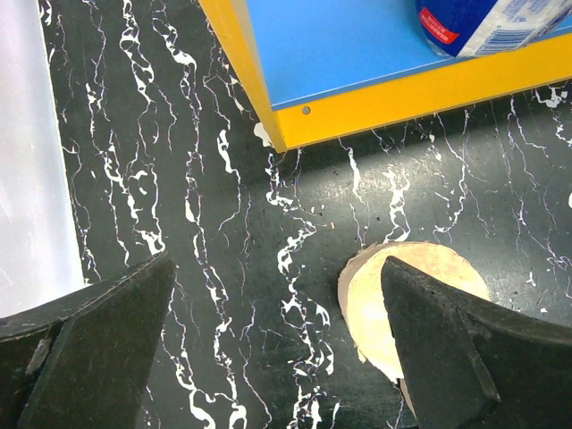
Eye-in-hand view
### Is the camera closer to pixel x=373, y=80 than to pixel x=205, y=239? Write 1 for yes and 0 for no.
1

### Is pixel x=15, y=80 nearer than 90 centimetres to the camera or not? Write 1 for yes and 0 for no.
1

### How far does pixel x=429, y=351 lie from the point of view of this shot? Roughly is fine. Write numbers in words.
Ten centimetres

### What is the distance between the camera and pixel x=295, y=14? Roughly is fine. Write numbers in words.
Twenty-six centimetres

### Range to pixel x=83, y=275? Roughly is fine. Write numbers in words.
Forty-three centimetres

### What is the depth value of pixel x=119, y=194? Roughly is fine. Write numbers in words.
Forty-three centimetres

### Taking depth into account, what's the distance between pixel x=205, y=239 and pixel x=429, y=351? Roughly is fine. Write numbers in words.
Thirty-four centimetres

